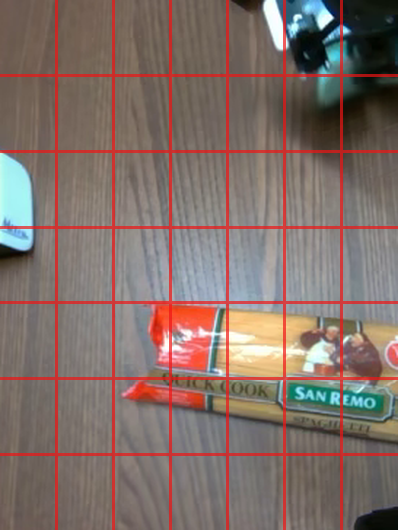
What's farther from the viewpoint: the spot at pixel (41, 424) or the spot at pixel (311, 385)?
The spot at pixel (41, 424)
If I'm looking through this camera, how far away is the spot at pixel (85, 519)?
About 0.376 m
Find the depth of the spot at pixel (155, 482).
About 0.373 m
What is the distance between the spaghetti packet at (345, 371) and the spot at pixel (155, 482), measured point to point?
About 0.174 m
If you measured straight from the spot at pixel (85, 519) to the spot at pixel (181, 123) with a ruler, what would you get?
About 0.355 m
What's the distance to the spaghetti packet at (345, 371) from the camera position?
About 0.331 m
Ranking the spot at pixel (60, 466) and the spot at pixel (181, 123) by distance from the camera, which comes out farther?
The spot at pixel (181, 123)
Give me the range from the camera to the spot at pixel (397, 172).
About 0.402 m
